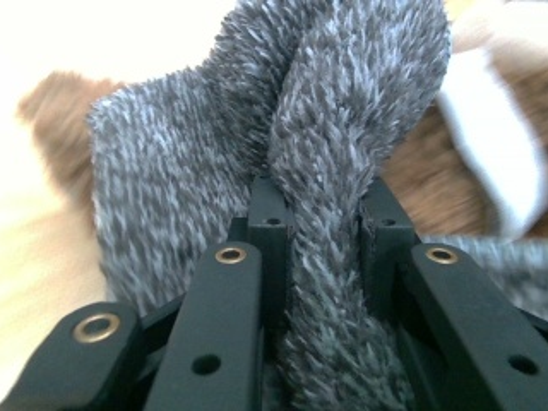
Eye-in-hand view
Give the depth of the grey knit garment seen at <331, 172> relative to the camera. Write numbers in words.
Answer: four inches
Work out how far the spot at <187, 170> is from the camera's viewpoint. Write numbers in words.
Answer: five inches
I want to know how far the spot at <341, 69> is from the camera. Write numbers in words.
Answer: four inches
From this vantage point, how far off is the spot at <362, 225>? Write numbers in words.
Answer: three inches
